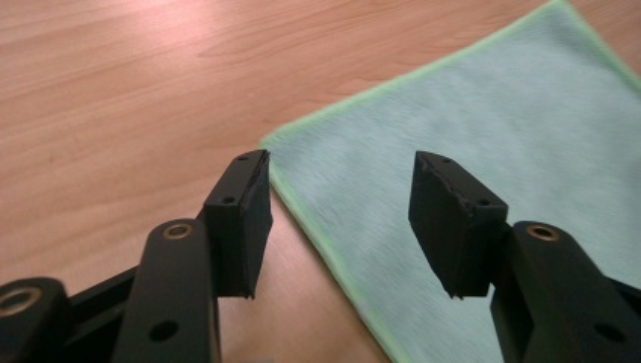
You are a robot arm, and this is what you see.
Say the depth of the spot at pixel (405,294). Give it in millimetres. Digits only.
135
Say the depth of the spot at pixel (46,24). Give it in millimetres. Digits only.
170
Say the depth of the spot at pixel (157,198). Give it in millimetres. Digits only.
137
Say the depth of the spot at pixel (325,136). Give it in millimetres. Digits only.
165
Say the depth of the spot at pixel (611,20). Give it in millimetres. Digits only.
266
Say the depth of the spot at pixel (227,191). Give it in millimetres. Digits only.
78
